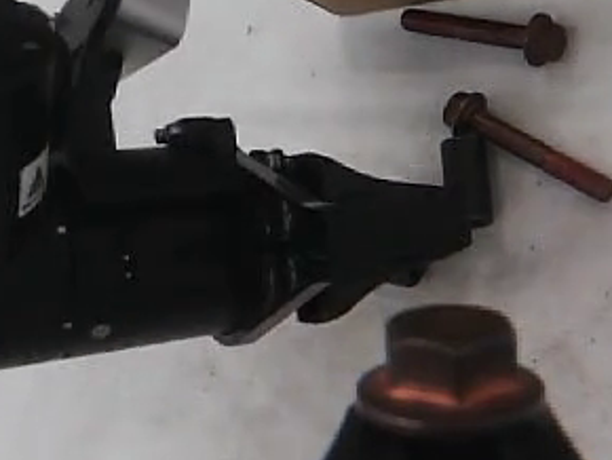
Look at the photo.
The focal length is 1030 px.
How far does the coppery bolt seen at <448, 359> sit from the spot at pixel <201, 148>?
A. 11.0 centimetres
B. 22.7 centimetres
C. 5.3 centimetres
B
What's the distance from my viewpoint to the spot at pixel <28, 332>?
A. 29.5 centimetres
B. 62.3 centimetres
A
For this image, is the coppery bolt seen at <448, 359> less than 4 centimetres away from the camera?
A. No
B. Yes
A
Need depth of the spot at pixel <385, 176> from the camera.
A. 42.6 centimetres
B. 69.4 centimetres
A
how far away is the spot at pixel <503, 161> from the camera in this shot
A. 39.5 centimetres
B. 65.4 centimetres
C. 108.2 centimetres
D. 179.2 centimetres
A
